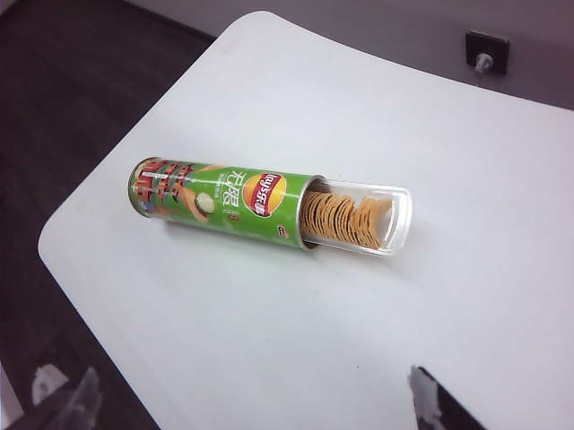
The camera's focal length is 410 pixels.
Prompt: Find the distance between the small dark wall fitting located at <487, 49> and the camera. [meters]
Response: 0.837 meters

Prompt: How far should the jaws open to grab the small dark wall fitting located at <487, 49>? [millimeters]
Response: 87 millimeters

